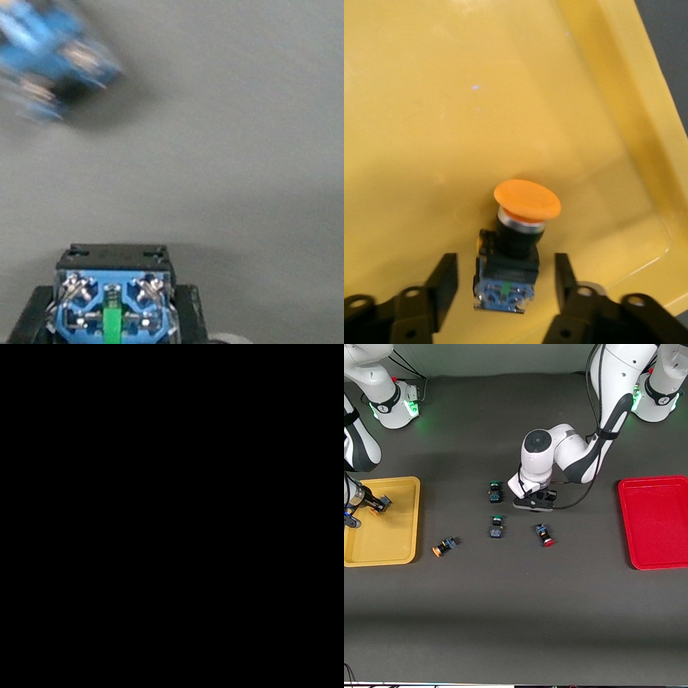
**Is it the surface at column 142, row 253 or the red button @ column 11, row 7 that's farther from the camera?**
the surface at column 142, row 253

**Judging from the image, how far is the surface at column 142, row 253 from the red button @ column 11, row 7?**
0.083 m

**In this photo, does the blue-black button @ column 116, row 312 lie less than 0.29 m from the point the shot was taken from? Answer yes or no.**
yes

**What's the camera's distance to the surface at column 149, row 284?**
0.141 m

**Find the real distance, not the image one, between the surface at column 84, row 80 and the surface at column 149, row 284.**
0.061 m

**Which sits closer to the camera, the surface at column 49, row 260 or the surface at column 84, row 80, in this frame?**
the surface at column 84, row 80

